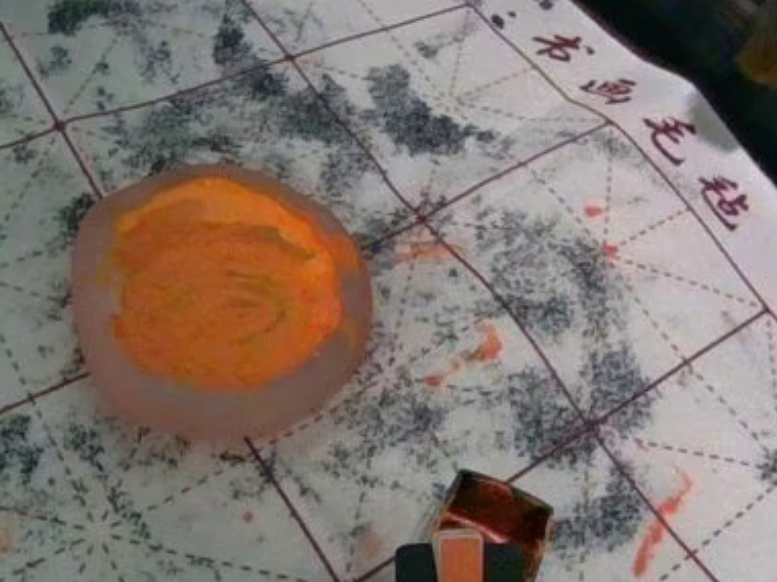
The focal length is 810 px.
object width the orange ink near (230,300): 7 cm
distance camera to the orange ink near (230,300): 26 cm
